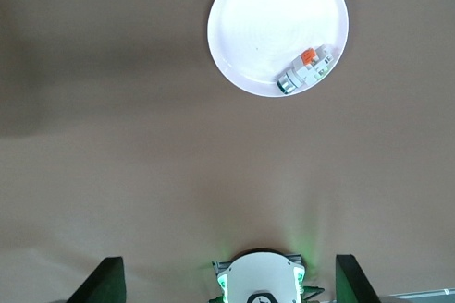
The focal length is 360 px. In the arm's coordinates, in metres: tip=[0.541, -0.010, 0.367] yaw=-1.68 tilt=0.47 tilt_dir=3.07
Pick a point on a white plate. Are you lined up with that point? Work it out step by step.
White plate: at (279, 8)
Where the gripper would land: (237, 20)
Offset right in the picture ~ 0.056 m
Offset up in the picture ~ 0.014 m
Picture right, in the arm's axes = (cos(yaw), sin(yaw)) = (cos(-1.68), sin(-1.68)) = (-0.109, -0.994)
Picture up, in the arm's axes = (-sin(yaw), cos(yaw)) = (0.994, -0.109)
Move = offset right * picture right + offset up * picture up = 0.056 * (-0.109, -0.994) + 0.014 * (0.994, -0.109) = (0.008, -0.057) m
Goal = tip + move = (0.541, -0.010) + (0.008, -0.057) = (0.549, -0.067) m
Distance to move = sqrt(0.008**2 + (-0.057)**2) = 0.058 m
Lined up (within 0.02 m)? 0.058 >= 0.02, so no
